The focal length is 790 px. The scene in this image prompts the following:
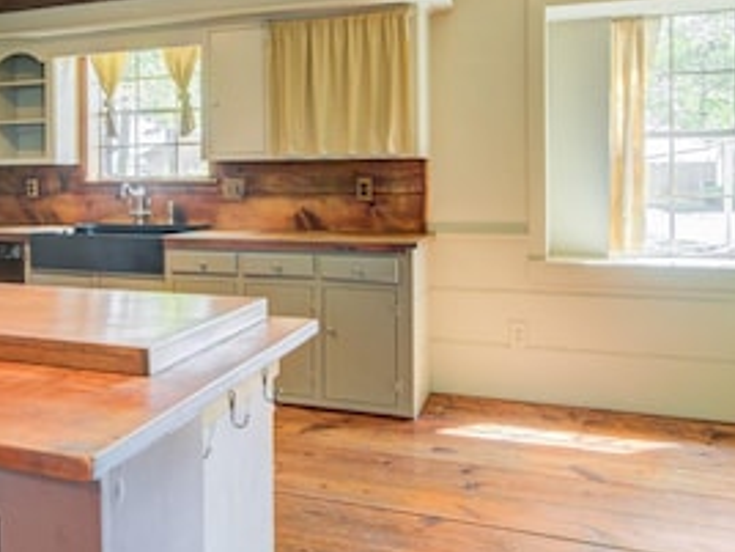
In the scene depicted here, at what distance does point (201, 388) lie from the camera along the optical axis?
3.98ft

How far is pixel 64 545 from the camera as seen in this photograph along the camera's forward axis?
984mm

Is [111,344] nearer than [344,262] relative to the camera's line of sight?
Yes

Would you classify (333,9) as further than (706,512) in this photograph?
Yes

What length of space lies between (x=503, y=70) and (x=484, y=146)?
1.41 ft

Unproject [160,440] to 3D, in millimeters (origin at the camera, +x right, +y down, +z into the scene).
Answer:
(-313, 242, 1163)

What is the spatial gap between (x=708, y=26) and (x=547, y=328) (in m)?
1.86

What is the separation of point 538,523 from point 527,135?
214 centimetres

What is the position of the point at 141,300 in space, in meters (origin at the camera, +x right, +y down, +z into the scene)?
(-0.51, 0.06, 1.72)

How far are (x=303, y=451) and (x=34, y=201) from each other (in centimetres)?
271

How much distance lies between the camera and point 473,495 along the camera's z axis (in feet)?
10.9

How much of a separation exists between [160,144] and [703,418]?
3334 mm

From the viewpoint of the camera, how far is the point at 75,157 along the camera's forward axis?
4.90 meters

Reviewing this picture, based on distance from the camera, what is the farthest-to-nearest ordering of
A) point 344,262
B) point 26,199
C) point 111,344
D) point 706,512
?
1. point 26,199
2. point 344,262
3. point 706,512
4. point 111,344

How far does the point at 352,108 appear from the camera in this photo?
167 inches

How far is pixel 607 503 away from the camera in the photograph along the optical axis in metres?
3.34

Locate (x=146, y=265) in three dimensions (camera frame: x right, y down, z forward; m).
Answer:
(-1.24, -0.06, 4.25)

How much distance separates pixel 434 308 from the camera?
4707mm

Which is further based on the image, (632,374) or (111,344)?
(632,374)

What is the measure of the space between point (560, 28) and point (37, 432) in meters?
4.35

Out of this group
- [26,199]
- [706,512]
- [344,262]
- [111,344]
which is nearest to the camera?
[111,344]

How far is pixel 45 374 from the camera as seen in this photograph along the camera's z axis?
1247 mm

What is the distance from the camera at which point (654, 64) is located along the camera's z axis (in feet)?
15.5
